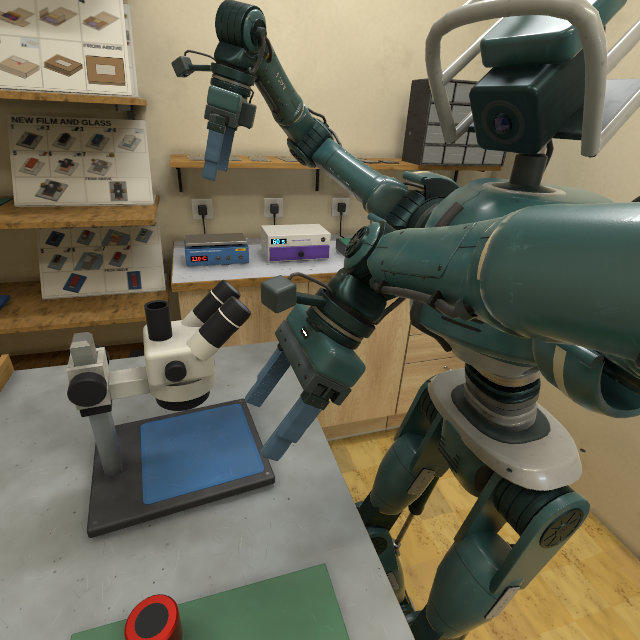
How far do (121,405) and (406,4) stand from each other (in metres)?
1.75

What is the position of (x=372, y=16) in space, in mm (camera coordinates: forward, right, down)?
(1540, 202, -1165)

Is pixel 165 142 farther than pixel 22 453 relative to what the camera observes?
Yes

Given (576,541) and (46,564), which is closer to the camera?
(46,564)

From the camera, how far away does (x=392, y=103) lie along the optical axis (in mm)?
1707

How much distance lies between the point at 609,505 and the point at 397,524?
83.0 centimetres

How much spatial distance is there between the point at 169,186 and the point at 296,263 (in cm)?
60.8

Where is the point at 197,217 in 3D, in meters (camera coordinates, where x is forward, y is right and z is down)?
(1.672, -0.510, -0.427)

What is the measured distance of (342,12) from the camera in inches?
59.26

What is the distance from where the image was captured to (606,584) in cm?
138.9

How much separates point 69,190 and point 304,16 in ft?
3.43

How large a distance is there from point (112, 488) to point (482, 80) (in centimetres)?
70.4

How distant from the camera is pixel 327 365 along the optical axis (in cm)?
35.8

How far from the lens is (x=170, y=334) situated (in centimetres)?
53.3

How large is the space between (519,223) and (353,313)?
0.696 ft

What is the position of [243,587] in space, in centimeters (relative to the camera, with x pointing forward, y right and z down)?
(46.8, -8.9, 31.2)

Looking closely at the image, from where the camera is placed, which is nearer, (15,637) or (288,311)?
(15,637)

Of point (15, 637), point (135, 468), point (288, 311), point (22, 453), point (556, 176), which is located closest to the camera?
point (15, 637)

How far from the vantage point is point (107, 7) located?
109.0 centimetres

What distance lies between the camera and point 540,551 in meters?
0.64

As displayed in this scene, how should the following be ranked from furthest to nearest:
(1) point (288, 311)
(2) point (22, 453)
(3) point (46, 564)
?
(1) point (288, 311) → (2) point (22, 453) → (3) point (46, 564)

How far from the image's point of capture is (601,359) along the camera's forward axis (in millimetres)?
346

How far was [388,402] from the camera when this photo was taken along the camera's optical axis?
1.85 m
